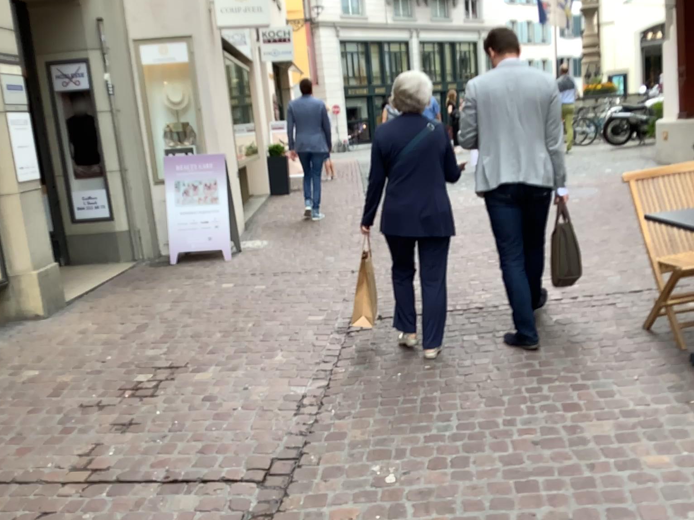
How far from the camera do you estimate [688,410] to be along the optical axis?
3026 millimetres

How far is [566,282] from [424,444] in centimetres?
154

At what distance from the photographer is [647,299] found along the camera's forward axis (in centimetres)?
451

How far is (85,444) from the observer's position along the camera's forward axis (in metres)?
3.43

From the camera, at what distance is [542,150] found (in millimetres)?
3816

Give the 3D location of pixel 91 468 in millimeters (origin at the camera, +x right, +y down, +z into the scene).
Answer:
(-1121, 918, 3196)

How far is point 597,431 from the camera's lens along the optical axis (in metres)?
2.97

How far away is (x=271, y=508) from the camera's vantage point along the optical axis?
277cm

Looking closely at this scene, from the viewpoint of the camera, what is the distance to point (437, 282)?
13.2 ft

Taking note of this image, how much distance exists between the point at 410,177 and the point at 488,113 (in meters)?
0.54

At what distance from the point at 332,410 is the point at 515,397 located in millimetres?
898

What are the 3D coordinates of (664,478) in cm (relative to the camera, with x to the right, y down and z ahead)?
(115, 79, 256)

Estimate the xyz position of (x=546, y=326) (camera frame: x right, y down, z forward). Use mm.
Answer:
(1206, 402, 4311)

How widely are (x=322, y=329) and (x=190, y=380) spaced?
105 centimetres

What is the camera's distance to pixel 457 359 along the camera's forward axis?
13.1ft

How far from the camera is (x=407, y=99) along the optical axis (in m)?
3.75
